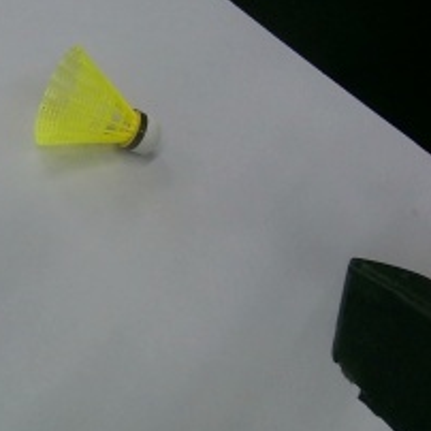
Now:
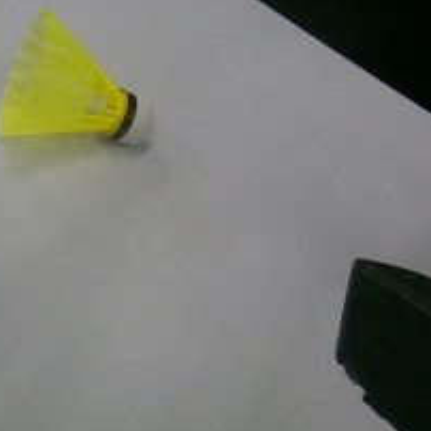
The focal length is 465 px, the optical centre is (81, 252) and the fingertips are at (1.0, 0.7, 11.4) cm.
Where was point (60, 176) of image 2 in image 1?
[83, 178]
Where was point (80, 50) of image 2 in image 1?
[104, 79]
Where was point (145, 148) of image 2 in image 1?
[153, 157]
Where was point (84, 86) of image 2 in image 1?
[105, 106]
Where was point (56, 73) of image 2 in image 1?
[83, 94]
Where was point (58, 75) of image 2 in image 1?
[85, 96]
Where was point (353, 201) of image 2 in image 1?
[325, 207]
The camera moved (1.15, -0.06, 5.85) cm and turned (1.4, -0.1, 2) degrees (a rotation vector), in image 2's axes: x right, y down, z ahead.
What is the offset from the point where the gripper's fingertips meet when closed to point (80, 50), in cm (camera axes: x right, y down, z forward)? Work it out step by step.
Match in image 1: (104, 79)
Lens distortion: small
Corrected for the turn = (104, 79) rotated by (-1.4, 0.1, -2) degrees = (99, 91)
Parallax in y = 91 − 50 = 41 px
Pixels from centre = 91 − 252 = -161 px
Depth = (focal length × move down − pixels from centre × move ahead) / parallax = (465 × (-0.06) − (-161) × 5.85) / 41 = (-27.9 − (-941.85)) / 41 = 913.95 / 41 = 22.3 cm
Right of the camera = (x − centre x) × depth / focal length = (80 − 81) × 22.3 / 465 = 0.0 cm
Down from the camera = (y − centre y) × depth / focal length = (50 − 252) × 22.3 / 465 = -9.7 cm
Offset = (right, down, depth) − fingertips = (0.0, -9.7, 22.3) − (1.0, 0.7, 11.4) = (-1.0, -10.4, 10.9) cm
Between the fingers? no
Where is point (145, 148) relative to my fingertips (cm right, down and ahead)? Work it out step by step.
Match in image 1: (153, 157)
Lens distortion: small
Corrected for the turn = (153, 157) rotated by (-1.4, 0.1, -2) degrees = (150, 166)
Parallax in y = 166 − 148 = 18 px
Pixels from centre = 166 − 252 = -86 px
Depth = (focal length × move down − pixels from centre × move ahead) / parallax = (465 × (-0.06) − (-86) × 5.85) / 18 = (-27.9 − (-503.1)) / 18 = 475.2 / 18 = 26.4 cm
Right of the camera = (x − centre x) × depth / focal length = (145 − 81) × 26.4 / 465 = 3.6 cm
Down from the camera = (y − centre y) × depth / focal length = (148 − 252) × 26.4 / 465 = -5.9 cm
Offset = (right, down, depth) − fingertips = (3.6, -5.9, 26.4) − (1.0, 0.7, 11.4) = (2.6, -6.6, 15.0) cm
Between the fingers? no
